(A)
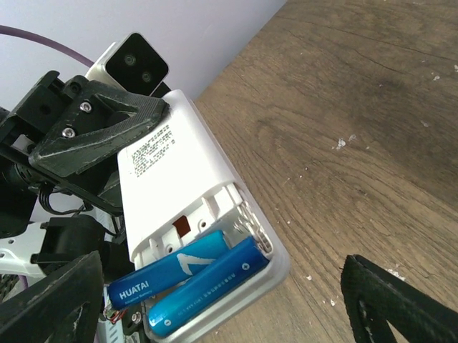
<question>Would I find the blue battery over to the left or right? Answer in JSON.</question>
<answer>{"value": "left"}</answer>
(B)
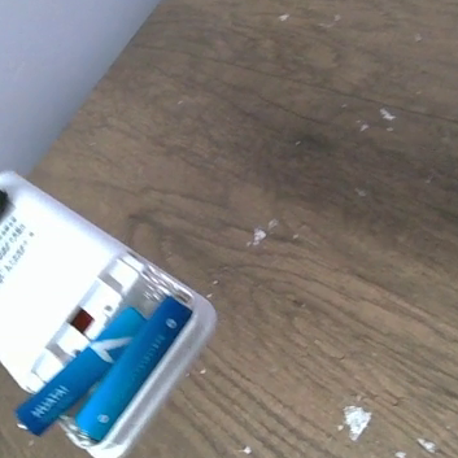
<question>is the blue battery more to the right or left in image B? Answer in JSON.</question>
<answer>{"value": "left"}</answer>
